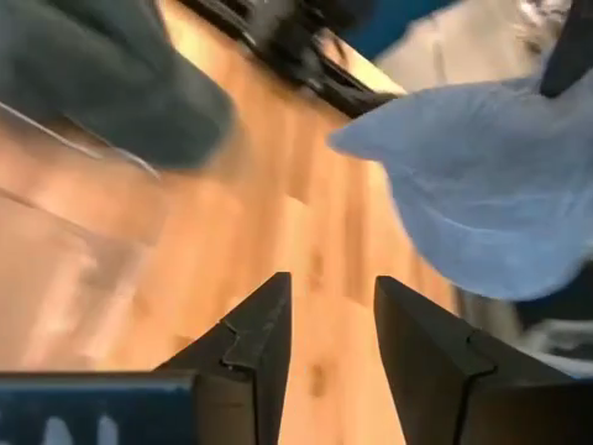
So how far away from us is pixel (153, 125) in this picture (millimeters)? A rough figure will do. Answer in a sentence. The camera is separated from pixel (153, 125) by 374 mm.
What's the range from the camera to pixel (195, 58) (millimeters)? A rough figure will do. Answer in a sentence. The estimated depth of pixel (195, 58) from the camera is 491 mm.
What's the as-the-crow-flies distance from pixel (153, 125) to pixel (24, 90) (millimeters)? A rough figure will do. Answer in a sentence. Pixel (153, 125) and pixel (24, 90) are 103 mm apart.
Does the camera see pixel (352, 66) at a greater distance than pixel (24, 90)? Yes
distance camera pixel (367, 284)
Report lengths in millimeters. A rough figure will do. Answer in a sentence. The depth of pixel (367, 284) is 512 mm.
